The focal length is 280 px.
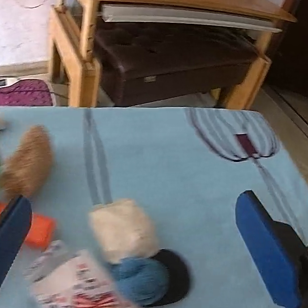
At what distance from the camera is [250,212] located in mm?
103

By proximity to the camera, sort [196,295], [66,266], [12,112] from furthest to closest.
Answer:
[12,112]
[196,295]
[66,266]

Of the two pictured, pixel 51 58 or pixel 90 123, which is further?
pixel 51 58

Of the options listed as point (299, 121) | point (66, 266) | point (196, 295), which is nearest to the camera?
point (66, 266)

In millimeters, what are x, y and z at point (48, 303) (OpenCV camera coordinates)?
(-70, 106, 161)

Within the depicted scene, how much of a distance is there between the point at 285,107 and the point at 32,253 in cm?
212.6

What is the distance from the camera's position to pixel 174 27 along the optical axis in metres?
1.24

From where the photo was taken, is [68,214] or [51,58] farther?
[51,58]

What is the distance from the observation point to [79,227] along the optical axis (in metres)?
0.23

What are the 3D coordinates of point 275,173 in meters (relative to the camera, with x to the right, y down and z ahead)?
(0.162, 0.029, 0.341)

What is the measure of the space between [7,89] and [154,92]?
2.414 ft

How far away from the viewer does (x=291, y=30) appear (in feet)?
5.64

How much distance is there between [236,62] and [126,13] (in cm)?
69.8

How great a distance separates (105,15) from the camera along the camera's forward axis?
797 millimetres

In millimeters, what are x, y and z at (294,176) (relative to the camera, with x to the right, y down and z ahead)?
(196, 35, 347)

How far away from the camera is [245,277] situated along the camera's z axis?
23.6cm

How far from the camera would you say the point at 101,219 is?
0.21m

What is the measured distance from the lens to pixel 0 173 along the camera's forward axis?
0.656 feet

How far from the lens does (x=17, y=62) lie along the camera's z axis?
1385 millimetres

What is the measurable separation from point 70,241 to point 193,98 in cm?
158.8

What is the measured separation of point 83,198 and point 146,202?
0.06 m

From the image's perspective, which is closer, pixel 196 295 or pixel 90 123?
pixel 196 295

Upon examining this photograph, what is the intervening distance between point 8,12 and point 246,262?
4.806 feet
